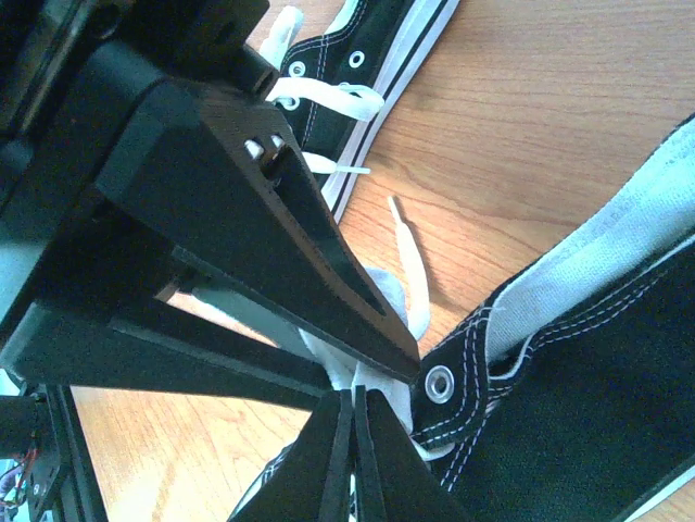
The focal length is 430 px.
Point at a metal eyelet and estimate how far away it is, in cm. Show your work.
Location: (440, 377)
Edge pixels: (439, 365), (439, 404)
Size in the image = 404 - 365 = 39 px
Actual size ≈ 1.0 cm
Depth = focal length * actual size / size in the image = 430 * 1.0 / 39 = 11.0 cm
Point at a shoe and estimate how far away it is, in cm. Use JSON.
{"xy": [345, 75], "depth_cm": 22.5}
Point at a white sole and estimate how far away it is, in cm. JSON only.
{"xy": [343, 182], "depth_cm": 23.8}
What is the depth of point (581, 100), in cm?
17.5
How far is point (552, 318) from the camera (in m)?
0.123
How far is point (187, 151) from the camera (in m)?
0.064
